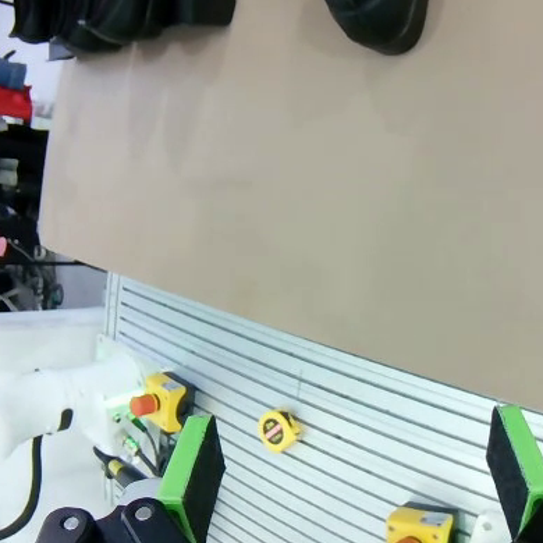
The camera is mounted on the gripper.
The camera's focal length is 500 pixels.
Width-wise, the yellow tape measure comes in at 6.2 centimeters.
